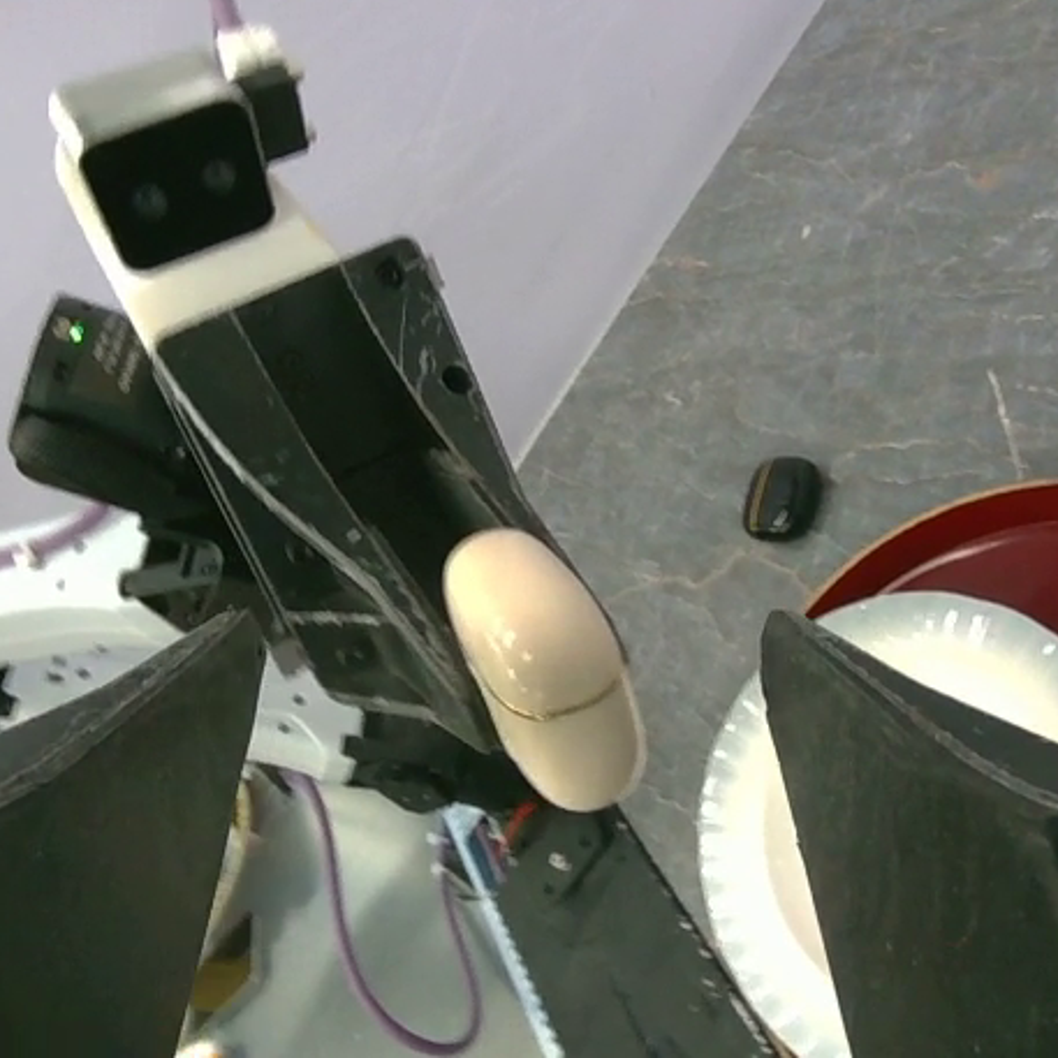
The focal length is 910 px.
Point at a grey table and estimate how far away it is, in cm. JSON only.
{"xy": [1038, 225], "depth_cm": 49.3}
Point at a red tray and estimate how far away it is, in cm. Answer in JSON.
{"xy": [980, 538], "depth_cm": 44.3}
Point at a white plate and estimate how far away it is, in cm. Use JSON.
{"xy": [772, 873], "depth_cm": 43.0}
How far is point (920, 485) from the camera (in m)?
0.49
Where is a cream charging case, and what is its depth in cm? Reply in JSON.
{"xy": [547, 677], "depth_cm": 14.4}
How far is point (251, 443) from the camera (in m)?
0.21
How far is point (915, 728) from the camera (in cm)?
9.3
